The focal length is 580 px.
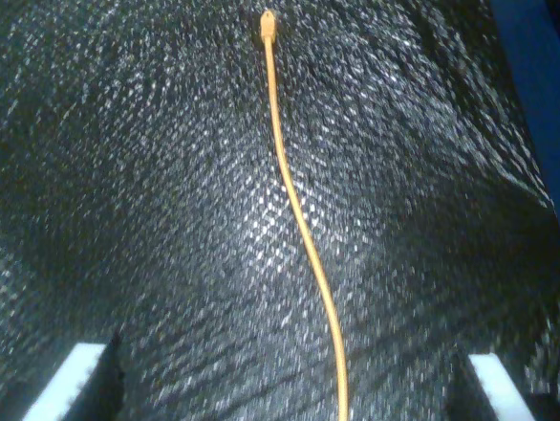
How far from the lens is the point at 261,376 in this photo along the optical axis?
39.3 cm

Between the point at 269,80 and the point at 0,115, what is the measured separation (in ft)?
0.738

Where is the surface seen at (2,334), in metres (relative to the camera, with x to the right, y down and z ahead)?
(-0.194, 0.087, 0.413)

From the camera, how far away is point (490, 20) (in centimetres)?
51.8

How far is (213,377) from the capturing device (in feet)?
1.294

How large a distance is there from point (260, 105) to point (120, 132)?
11.6 centimetres

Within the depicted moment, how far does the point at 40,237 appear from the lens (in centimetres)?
44.3

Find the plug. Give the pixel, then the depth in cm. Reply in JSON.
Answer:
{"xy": [268, 23], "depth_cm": 51.8}

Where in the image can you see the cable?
(307,244)

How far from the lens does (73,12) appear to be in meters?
0.532

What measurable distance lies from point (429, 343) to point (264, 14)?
31.5cm

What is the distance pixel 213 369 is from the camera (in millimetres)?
397

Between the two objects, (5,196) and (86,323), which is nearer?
(86,323)

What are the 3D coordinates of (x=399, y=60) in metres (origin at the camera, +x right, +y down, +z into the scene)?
(0.103, -0.128, 0.500)

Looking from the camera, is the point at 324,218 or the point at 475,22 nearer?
the point at 324,218

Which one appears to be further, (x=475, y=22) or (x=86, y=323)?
(x=475, y=22)

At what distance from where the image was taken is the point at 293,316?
411 mm

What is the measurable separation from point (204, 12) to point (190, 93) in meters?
0.086

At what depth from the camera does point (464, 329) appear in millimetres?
402
